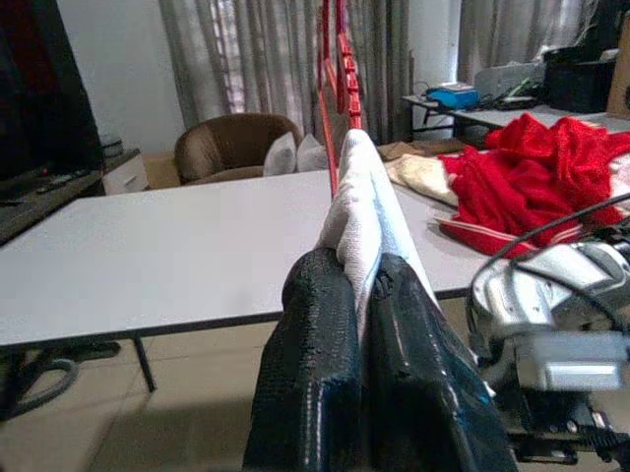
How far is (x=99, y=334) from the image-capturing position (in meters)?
0.54

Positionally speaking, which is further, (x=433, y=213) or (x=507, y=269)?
(x=433, y=213)

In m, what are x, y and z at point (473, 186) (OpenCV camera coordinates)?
(0.287, -0.091, 0.749)

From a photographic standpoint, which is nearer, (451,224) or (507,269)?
(507,269)

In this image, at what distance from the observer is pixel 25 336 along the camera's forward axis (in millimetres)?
552

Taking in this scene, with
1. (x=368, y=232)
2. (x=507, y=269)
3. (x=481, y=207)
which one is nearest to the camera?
(x=368, y=232)

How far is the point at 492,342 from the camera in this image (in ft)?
0.93

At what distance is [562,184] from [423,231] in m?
0.23

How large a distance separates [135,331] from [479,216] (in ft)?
1.97

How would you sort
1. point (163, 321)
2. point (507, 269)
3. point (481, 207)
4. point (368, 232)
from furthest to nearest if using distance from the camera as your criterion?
point (481, 207) > point (163, 321) > point (507, 269) > point (368, 232)

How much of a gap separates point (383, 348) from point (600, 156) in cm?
77.1

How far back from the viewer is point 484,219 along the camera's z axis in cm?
72.7

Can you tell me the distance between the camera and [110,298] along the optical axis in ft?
2.05

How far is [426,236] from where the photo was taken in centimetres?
71.3

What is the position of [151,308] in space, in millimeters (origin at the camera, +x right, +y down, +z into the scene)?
(-246, 107, 585)

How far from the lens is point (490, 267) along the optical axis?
1.074 feet

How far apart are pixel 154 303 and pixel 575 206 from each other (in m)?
0.67

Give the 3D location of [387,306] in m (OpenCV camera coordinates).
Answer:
(0.011, 0.012, 0.068)

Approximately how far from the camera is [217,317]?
549mm

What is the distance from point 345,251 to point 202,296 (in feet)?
1.83

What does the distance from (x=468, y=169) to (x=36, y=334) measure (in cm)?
75.6

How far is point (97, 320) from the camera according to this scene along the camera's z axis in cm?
57.2

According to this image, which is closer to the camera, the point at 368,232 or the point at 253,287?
the point at 368,232
